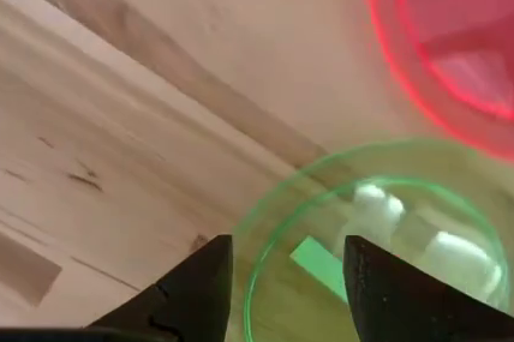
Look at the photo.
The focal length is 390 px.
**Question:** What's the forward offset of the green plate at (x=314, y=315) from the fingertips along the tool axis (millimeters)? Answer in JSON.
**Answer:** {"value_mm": 47}

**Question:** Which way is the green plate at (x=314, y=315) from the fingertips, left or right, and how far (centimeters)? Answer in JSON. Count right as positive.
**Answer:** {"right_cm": 1.5}

